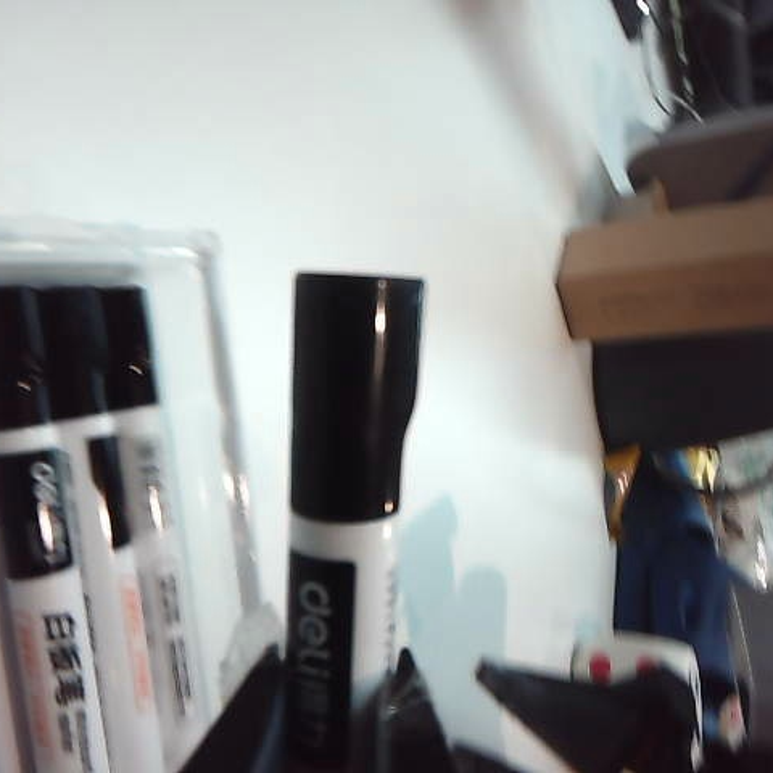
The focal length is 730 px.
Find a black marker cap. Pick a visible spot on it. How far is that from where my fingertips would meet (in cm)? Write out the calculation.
Where the fingertips would meet: pixel (333, 681), depth ≈ 9.5 cm
Black marker cap: pixel (335, 450), depth ≈ 7.9 cm
Ahead = object depth - fingertip depth = 7.9 - 9.5 = -1.6 cm
Right of the fingertips ≈ 0.2 cm
Down from the fingertips ≈ -3.1 cm
Distance = √(ahead² + right² + down²) = √((-1.6)² + 0.2² + (-3.1)²) = 3.5 cm
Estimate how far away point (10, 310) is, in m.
0.160
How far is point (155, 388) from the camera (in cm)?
19.2
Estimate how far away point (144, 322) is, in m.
0.189
